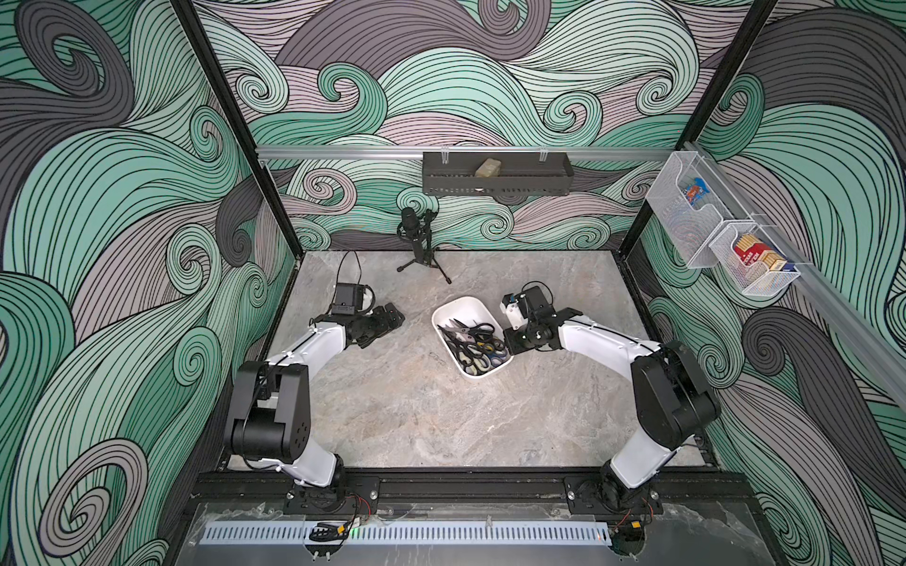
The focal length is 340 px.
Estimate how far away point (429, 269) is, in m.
1.183
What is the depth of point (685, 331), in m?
0.972
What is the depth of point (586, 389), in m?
0.912
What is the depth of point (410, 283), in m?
1.144
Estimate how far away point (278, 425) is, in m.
0.451
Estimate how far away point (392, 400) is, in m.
0.892
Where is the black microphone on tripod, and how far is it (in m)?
(415, 225), 0.982 m
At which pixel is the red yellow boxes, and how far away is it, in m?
(750, 249), 0.674 m
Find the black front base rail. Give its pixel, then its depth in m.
(473, 489), 0.772 m
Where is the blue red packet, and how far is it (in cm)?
(698, 187), 84.8 cm
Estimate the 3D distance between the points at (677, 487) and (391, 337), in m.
0.779
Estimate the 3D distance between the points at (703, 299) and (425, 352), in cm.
75.9
